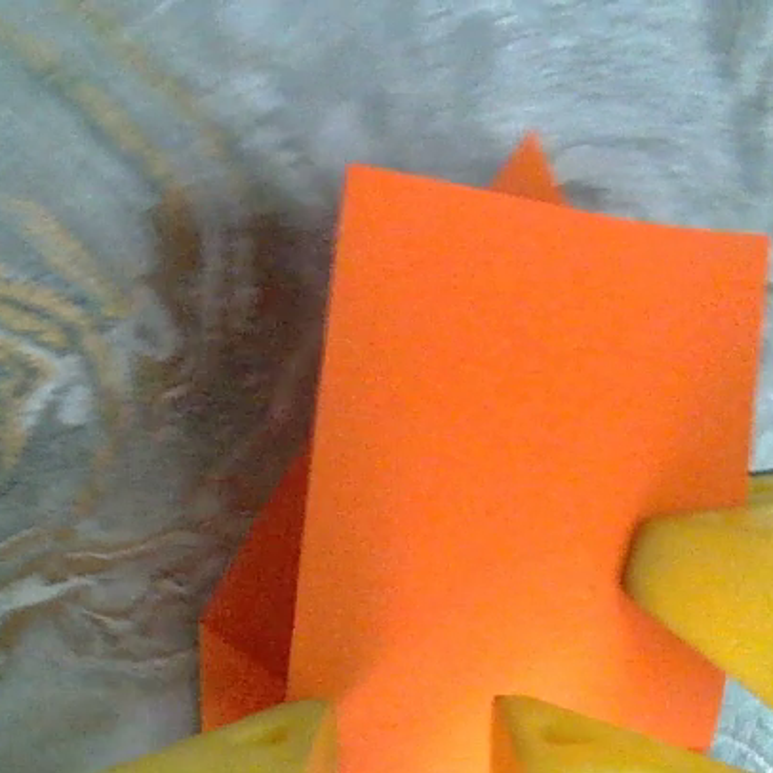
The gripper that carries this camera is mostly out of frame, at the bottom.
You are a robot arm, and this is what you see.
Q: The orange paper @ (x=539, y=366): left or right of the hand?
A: Right.
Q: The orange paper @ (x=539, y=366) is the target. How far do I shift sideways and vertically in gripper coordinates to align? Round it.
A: 2 cm to the right, then 4 cm up.
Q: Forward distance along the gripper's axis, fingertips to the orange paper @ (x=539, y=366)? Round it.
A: 4 cm.
